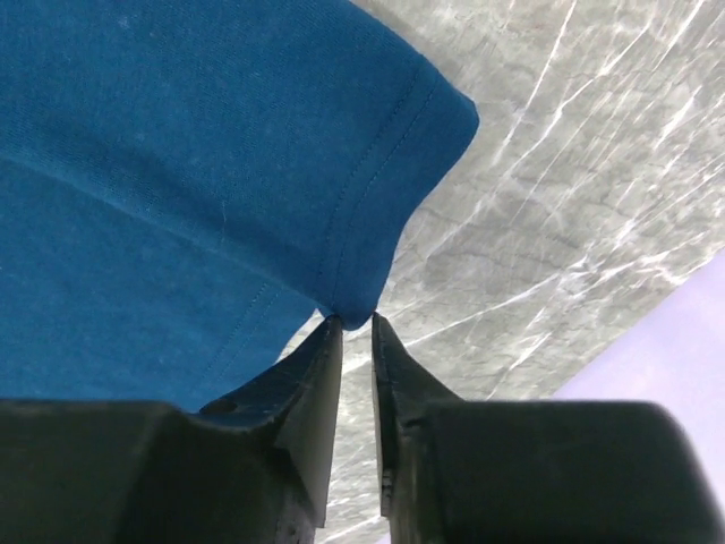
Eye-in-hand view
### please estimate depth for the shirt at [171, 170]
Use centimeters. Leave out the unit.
12.6

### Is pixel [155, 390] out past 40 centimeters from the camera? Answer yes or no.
No.

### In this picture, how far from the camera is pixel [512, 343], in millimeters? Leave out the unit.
248

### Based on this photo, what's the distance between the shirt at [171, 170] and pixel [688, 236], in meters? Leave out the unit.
0.248

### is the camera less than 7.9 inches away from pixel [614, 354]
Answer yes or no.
No.

